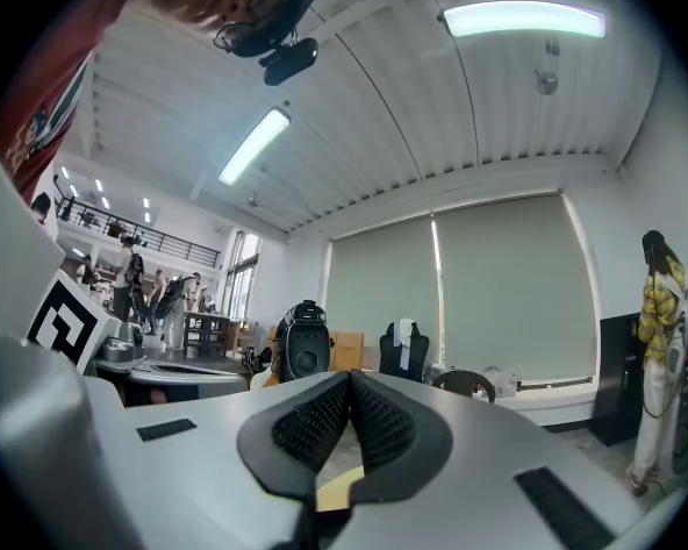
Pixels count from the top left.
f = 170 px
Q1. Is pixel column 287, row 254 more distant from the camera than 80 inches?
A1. yes

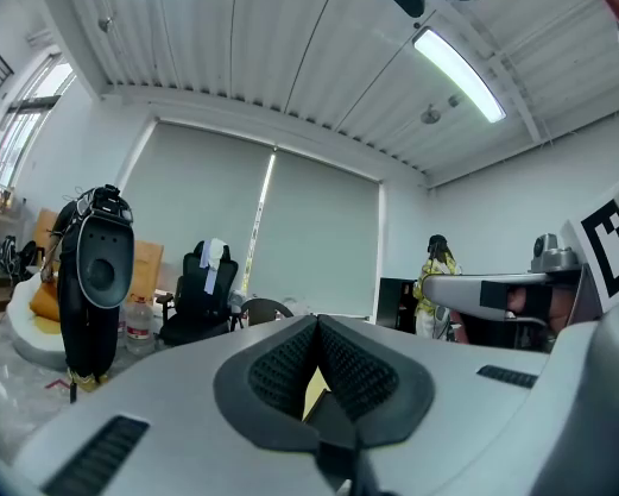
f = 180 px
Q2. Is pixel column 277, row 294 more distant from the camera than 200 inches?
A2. no

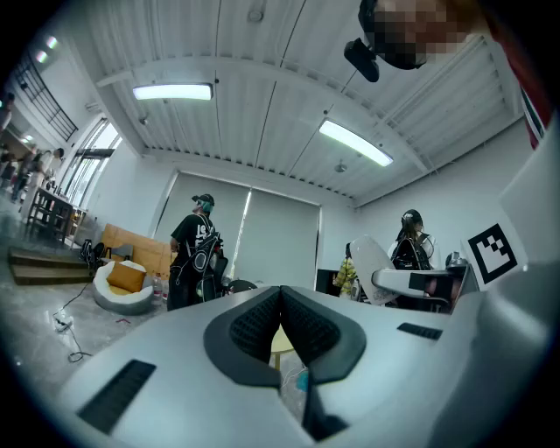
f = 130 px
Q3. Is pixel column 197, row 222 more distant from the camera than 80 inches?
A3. no

